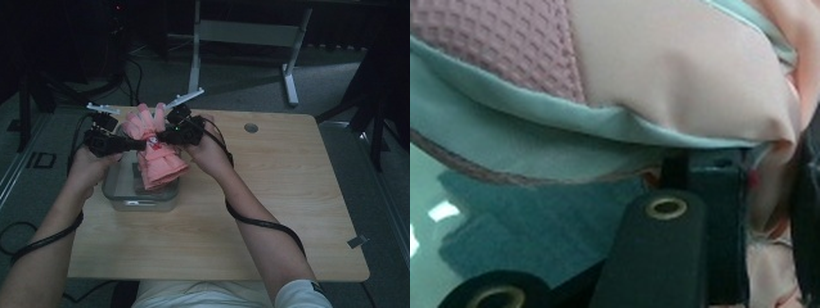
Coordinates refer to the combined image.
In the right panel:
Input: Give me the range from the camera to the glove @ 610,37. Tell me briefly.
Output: In camera coordinates, the glove @ 610,37 has a depth of 2.7 inches.
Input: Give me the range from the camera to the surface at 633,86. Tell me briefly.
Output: In camera coordinates, the surface at 633,86 has a depth of 2.8 inches.
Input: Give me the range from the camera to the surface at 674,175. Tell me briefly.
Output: In camera coordinates, the surface at 674,175 has a depth of 3.2 inches.
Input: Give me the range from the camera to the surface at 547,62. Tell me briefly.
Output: In camera coordinates, the surface at 547,62 has a depth of 2.8 inches.
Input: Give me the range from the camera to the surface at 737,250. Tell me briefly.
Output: In camera coordinates, the surface at 737,250 has a depth of 3.0 inches.
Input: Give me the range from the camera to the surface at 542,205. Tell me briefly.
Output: In camera coordinates, the surface at 542,205 has a depth of 11.2 inches.
